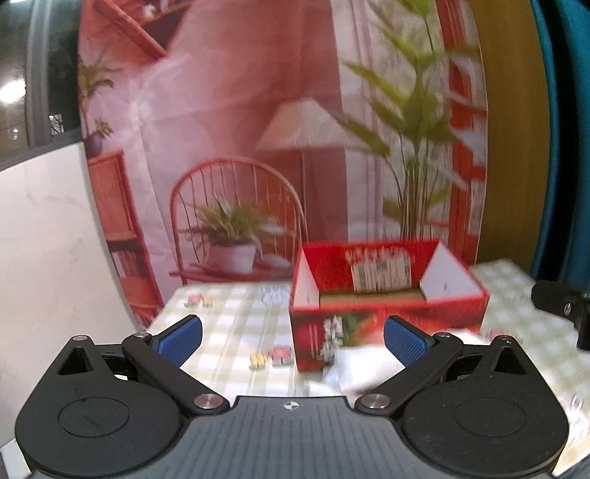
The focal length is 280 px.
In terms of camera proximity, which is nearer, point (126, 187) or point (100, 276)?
point (126, 187)

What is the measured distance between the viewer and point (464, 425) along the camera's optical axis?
0.043 m

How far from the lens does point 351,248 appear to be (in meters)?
0.550

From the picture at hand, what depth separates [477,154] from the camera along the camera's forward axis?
569 mm

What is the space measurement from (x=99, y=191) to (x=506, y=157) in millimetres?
1219

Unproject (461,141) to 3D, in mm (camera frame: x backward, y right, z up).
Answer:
(-566, 402, 241)

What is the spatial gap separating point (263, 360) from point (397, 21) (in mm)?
778

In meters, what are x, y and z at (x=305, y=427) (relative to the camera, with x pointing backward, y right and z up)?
(-0.049, 0.002, -0.039)

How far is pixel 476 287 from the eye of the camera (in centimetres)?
36.0

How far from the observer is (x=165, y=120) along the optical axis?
655 mm

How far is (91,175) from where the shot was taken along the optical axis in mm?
742

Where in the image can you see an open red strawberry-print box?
(384, 298)

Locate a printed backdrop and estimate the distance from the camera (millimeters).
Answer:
(259,128), 640 millimeters

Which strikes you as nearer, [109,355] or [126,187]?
[109,355]

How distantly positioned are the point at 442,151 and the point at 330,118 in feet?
0.921

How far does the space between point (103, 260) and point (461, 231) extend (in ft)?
4.076

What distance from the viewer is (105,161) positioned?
71.8 cm

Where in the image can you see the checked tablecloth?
(229, 336)

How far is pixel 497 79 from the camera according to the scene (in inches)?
19.22

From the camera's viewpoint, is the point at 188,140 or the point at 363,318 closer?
the point at 363,318

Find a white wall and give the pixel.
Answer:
(44, 260)
